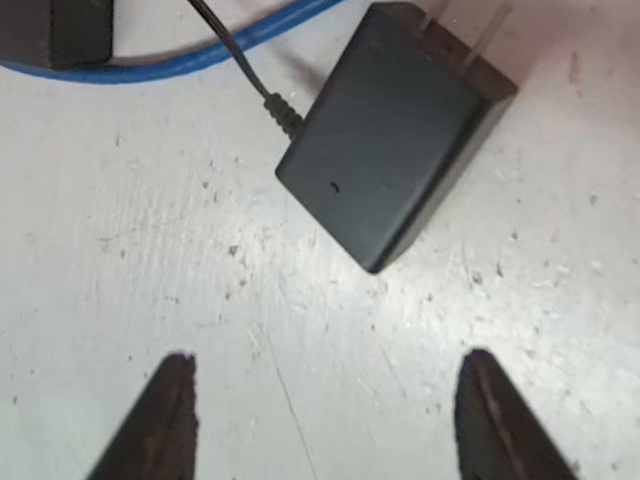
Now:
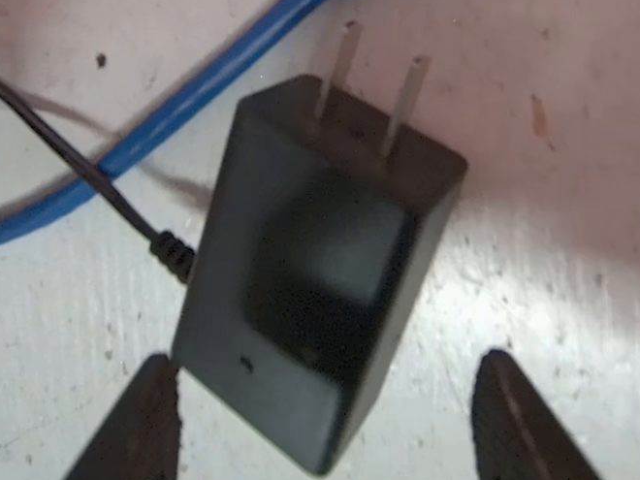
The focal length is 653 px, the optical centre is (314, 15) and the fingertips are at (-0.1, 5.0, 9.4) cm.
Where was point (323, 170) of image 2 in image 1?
[425, 61]
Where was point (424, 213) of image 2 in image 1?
[489, 105]
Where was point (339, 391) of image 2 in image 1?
[398, 219]
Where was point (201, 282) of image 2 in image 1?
[312, 124]
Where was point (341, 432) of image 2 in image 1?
[392, 250]
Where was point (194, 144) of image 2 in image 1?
[315, 34]
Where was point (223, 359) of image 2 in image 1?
[318, 180]
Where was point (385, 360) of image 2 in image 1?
[429, 214]
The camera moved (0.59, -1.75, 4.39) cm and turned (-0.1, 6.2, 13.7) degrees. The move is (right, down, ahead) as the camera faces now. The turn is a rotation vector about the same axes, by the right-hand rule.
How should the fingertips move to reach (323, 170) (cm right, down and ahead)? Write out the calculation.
In image 1: (425, 61)
Lens distortion: small
With the camera's turn undone = (425, 61) rotated by (0.1, -6.2, -13.7) degrees = (361, 40)
Shift in y = 40 − 170 = -130 px
Pixels from centre = 40 − 15 = 25 px
Depth = (focal length × move down − pixels from centre × move ahead) ÷ shift = (653 × (-1.75) − 25 × 4.39) ÷ (-130) = (-1142.75 − 109.75) ÷ (-130) = -1252.5 ÷ (-130) = 9.6 cm
Right of the camera ≈ 0.1 cm
Down from the camera ≈ 2.1 cm
From the fingertips = (right, down, depth) − fingertips = (0.1, 2.1, 9.6) − (-0.1, 5.0, 9.4) = (0.2, -2.9, 0.2) cm
If I closed now, would that point be between the fingertips? no
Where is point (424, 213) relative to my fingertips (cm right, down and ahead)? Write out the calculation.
In image 1: (489, 105)
Lens distortion: small
With the camera's turn undone = (489, 105) rotated by (0.1, -6.2, -13.7) degrees = (431, 67)
Shift in y = 67 − 213 = -146 px
Pixels from centre = 67 − 15 = 52 px
Depth = (focal length × move down − pixels from centre × move ahead) ÷ shift = (653 × (-1.75) − 52 × 4.39) ÷ (-146) = (-1142.75 − 228.28) ÷ (-146) = -1371.03 ÷ (-146) = 9.4 cm
Right of the camera = (x − centre x) × depth ÷ focal length = (424 − 314) × 9.4 ÷ 653 = 1.6 cm
Down from the camera = (y − centre y) × depth ÷ focal length = (213 − 15) × 9.4 ÷ 653 = 2.9 cm
From the fingertips = (right, down, depth) − fingertips = (1.6, 2.9, 9.4) − (-0.1, 5.0, 9.4) = (1.7, -2.1, 0.0) cm
If I closed now, would that point be between the fingertips? no
